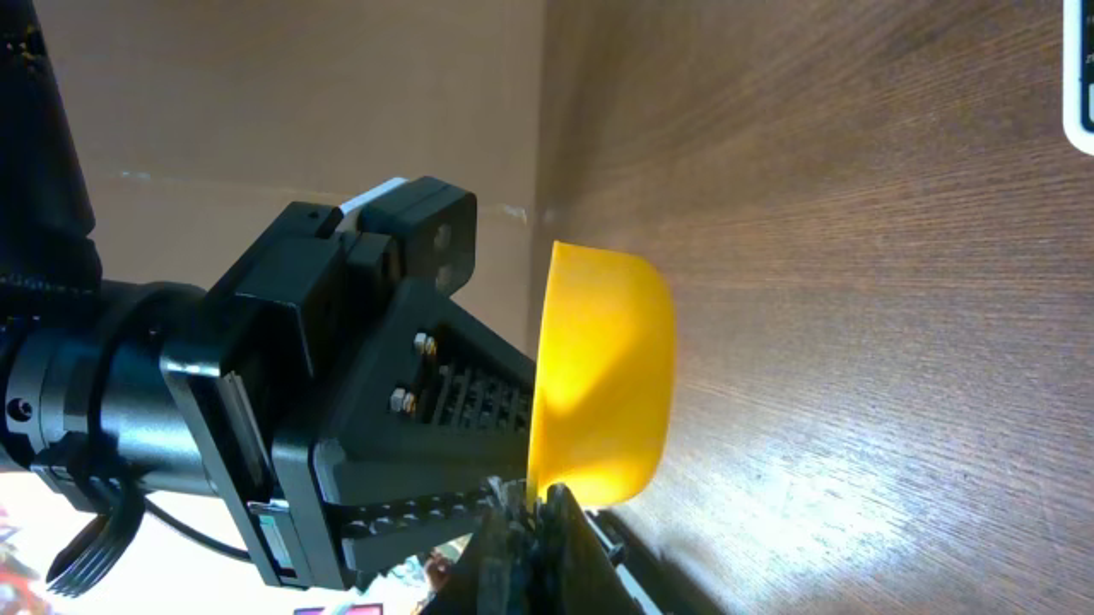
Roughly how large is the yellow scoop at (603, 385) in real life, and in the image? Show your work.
Actual size ~ 5.4 cm
Edge pixels: (591, 504), (617, 252)
Size in the image = sqrt((617 - 591)**2 + (504 - 252)**2) = 253 px
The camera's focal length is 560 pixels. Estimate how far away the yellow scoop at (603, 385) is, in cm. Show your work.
Distance = focal length * actual size / size in the image = 560 * 5.4 / 253 = 12.0 cm
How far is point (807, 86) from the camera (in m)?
0.292
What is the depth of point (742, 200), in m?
0.342
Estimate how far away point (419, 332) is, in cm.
14.8
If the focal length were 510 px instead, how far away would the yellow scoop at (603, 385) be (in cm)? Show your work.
Distance = focal length * actual size / size in the image = 510 * 5.4 / 253 = 10.9 cm
